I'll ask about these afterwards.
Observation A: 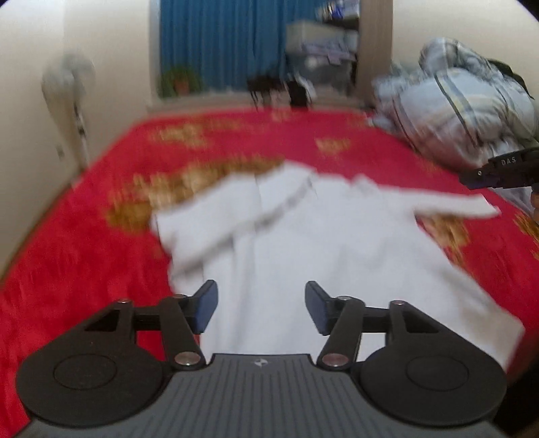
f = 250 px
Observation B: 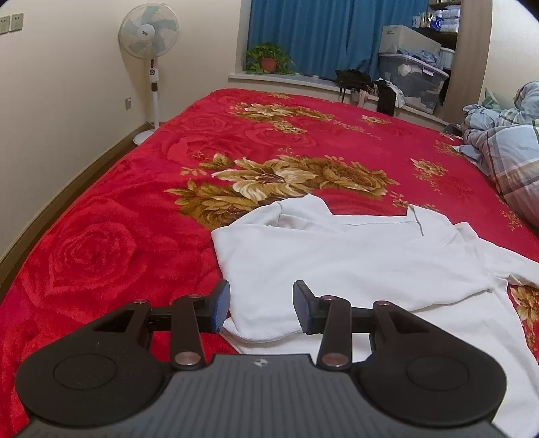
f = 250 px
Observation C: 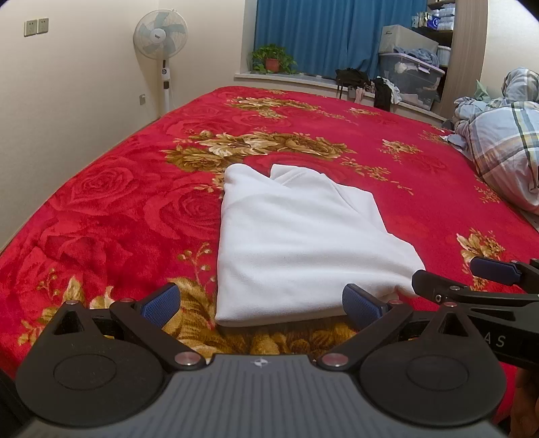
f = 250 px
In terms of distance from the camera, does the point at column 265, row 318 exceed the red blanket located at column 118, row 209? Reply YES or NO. NO
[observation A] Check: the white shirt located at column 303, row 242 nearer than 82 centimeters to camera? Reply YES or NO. YES
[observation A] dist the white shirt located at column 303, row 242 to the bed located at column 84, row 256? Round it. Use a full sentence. The straight-line distance between the white shirt located at column 303, row 242 and the bed located at column 84, row 256 is 37 centimeters.
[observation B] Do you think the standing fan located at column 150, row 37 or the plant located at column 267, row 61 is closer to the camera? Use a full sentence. Weighing the standing fan located at column 150, row 37 against the plant located at column 267, row 61 for camera distance, the nearer is the standing fan.
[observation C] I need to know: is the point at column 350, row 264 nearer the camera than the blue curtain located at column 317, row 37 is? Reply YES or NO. YES
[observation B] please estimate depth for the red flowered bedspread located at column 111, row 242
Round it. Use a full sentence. The red flowered bedspread located at column 111, row 242 has a depth from the camera of 31 centimeters.
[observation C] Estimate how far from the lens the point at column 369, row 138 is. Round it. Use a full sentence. The distance from the camera to the point at column 369, row 138 is 85 centimeters.
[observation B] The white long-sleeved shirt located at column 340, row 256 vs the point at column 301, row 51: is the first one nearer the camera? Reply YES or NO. YES
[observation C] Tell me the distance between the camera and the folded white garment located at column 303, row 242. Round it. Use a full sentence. Seen from the camera, the folded white garment located at column 303, row 242 lies at a depth of 29 centimeters.
